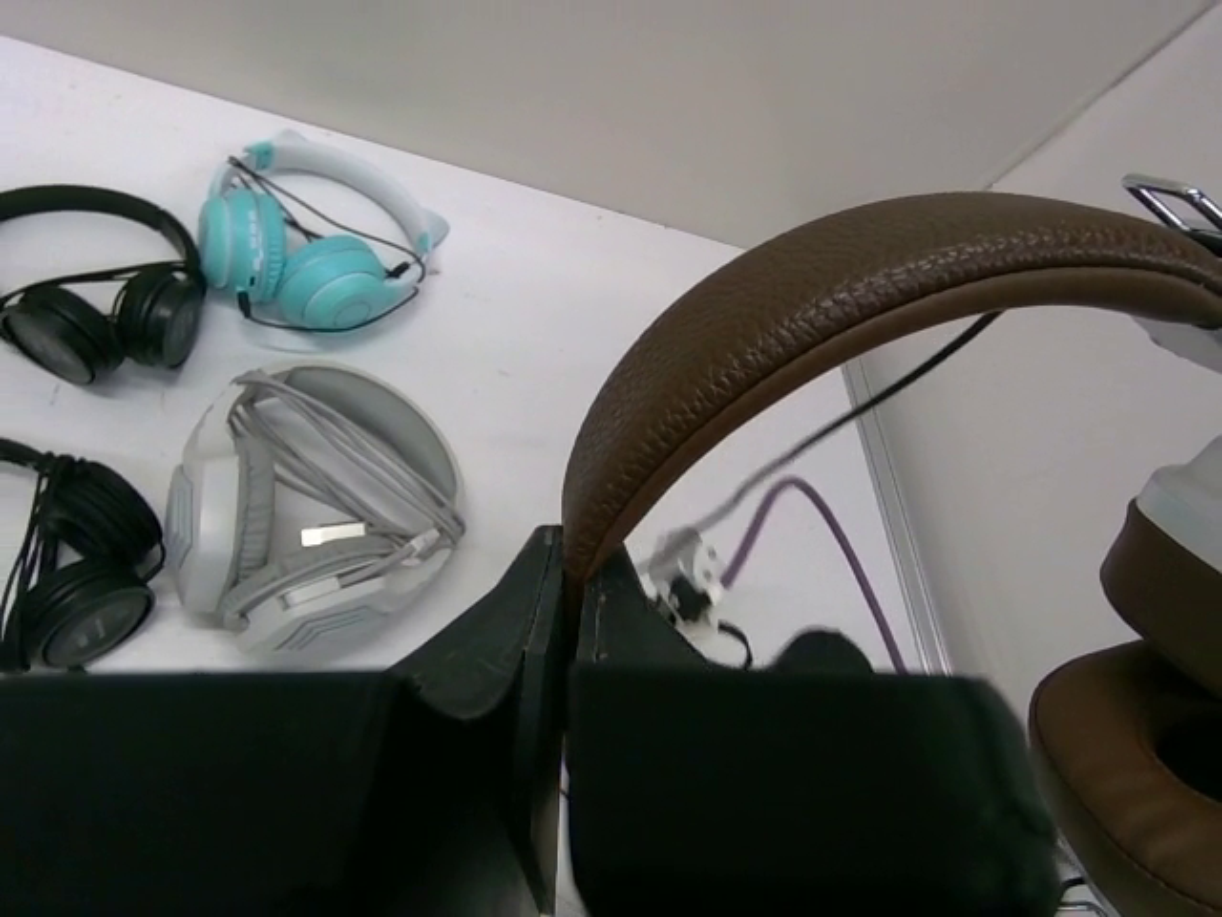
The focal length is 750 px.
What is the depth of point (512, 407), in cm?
68.7
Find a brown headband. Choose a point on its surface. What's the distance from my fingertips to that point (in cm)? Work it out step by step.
Where the fingertips would meet: pixel (580, 549), depth ≈ 14.9 cm
Brown headband: pixel (860, 277), depth ≈ 9.7 cm
Ahead = object depth - fingertip depth = 9.7 - 14.9 = -5.2 cm
Right of the fingertips ≈ 3.8 cm
Down from the fingertips ≈ -4.1 cm
Total distance = sqrt(ahead^2 + right^2 + down^2) = sqrt((-5.2)^2 + 3.8^2 + (-4.1)^2) = 7.6 cm
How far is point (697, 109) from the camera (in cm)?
74.8
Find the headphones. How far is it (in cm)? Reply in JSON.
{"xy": [79, 342], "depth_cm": 48.1}
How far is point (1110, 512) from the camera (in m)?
0.734
